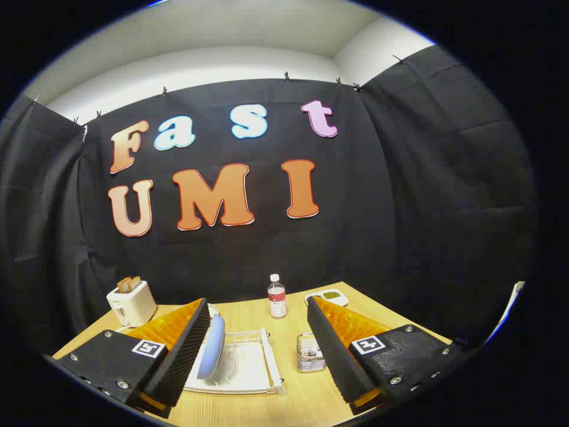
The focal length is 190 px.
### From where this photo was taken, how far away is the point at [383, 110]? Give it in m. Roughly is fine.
I'd say 0.83m.

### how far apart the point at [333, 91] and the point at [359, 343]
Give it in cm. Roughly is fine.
About 131cm, straight-line.

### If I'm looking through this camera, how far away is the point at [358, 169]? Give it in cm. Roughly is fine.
About 93cm.

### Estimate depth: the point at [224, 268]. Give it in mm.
About 803mm.

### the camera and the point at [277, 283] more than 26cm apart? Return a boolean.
True

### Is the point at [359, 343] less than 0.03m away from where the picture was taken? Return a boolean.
False

